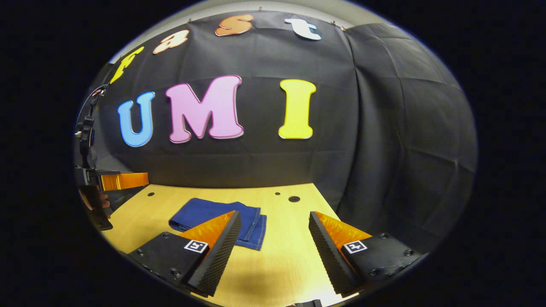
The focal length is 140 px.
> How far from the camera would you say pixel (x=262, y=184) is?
27.6 inches
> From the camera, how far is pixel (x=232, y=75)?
18.4 inches
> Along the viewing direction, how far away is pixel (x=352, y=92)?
23.0 inches
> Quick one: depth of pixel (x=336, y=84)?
22.0 inches
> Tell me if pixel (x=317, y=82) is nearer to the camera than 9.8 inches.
no
